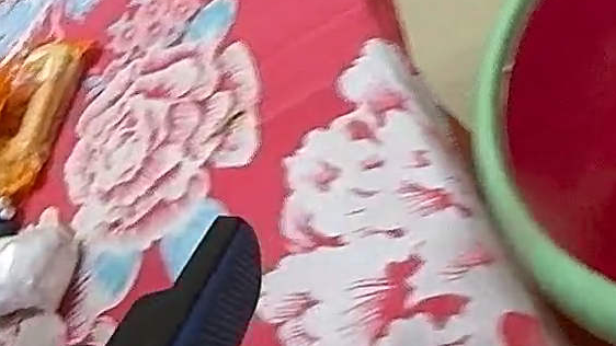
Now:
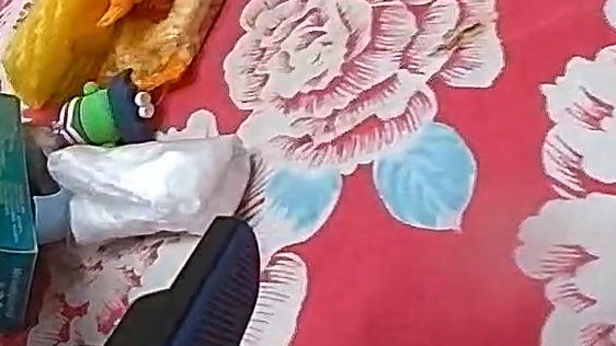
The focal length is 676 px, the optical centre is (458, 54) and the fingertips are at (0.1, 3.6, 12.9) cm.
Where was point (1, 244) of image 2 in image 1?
out of view
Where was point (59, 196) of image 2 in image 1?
out of view
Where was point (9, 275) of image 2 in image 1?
out of view
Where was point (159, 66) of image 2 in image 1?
[17, 174]
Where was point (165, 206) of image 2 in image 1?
[11, 289]
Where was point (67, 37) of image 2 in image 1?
out of view
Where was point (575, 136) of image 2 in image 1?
[309, 199]
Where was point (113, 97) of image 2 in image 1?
out of view
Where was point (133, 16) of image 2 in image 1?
out of view
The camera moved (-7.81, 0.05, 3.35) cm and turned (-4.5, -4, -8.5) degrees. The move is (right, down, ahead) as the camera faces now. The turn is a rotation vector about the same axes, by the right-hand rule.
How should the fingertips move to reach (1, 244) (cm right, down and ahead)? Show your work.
In image 1: out of view, so can't triangulate
Depth by eye ~ 18.3 cm
Right of the camera ~ -15.4 cm
Down from the camera ~ 6.4 cm
From the fingertips = (right, down, depth) - fingertips = (-15.4, 6.4, 18.3) - (0.1, 3.6, 12.9) = (-15.5, 2.8, 5.4) cm
Would the fingertips close on that exact spot? no
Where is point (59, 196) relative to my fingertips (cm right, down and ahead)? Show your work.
In image 1: out of view, so can't triangulate
Depth by eye ~ 21.4 cm
Right of the camera ~ -14.7 cm
Down from the camera ~ 5.2 cm
From the fingertips = (right, down, depth) - fingertips = (-14.7, 5.2, 21.4) - (0.1, 3.6, 12.9) = (-14.8, 1.6, 8.5) cm
Would the fingertips close on that exact spot? no
